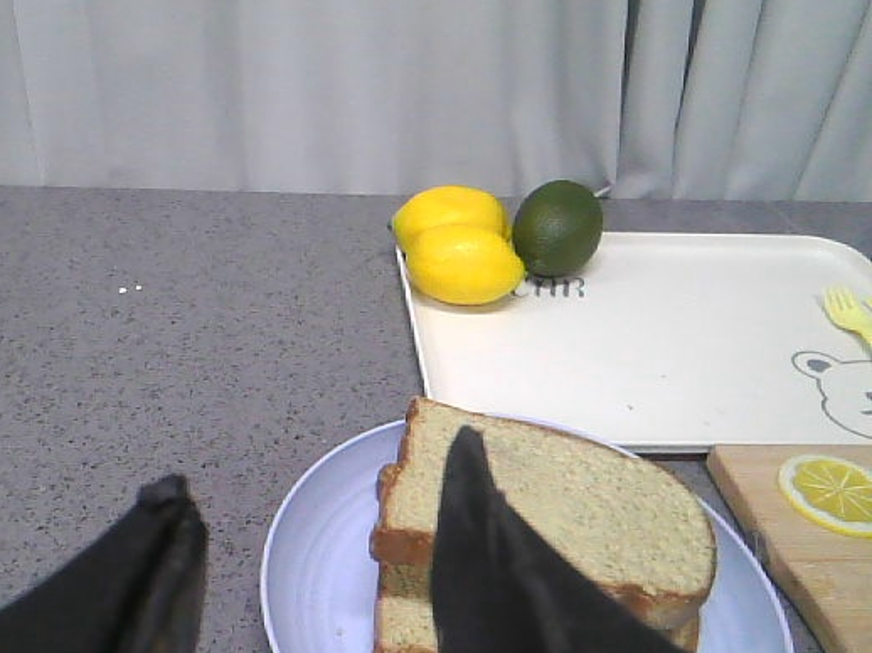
### For an observer opposite the camera and looking at it, does the lime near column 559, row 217 appear to the right of the lemon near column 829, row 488?
yes

### If the wrist camera rolled 180 degrees about its lens axis, on which side of the lime would the lemon appear, left or right?
left

### Between saying the tray near column 687, row 344 is on the photo's right and saying it is on the photo's left, which is the mistake, the second or the first?
the second

### If you covered the half of the photo that does show the part of the tray near column 687, row 344, which half would stay visible, left or right?
left

